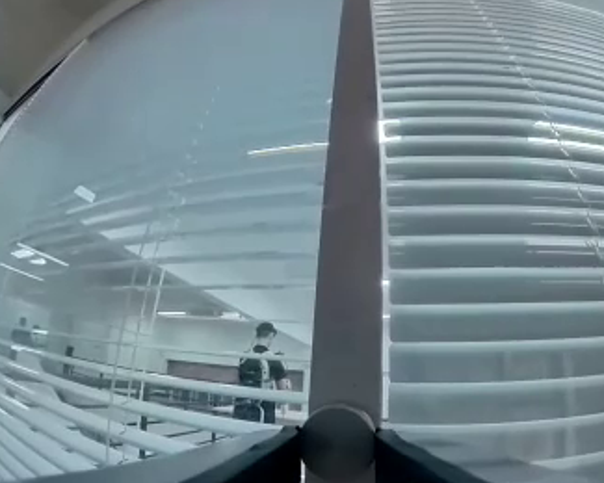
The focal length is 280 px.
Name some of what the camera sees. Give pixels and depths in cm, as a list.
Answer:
- small round knob (342, 443): 9.8 cm

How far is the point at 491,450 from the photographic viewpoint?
9.4cm

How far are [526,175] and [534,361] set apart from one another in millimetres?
120

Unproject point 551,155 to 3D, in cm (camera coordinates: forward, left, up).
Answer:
(15.5, -17.2, 6.9)

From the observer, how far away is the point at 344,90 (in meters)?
0.209

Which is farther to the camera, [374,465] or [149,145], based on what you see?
[149,145]

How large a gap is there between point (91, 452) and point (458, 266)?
287mm

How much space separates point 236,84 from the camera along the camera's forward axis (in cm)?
29.5

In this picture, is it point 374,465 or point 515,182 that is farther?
point 515,182

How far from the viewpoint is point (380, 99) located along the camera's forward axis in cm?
20.1

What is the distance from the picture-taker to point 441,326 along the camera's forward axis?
127mm

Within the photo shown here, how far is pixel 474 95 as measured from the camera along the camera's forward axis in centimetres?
19.3

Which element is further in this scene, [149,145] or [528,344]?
[149,145]

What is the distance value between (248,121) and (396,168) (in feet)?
0.510

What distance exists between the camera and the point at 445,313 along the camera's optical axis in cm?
12.9

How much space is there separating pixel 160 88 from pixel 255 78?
0.161 metres

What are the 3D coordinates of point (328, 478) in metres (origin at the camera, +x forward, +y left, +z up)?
(0.094, -0.009, -0.100)

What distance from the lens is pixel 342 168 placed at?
0.172 meters
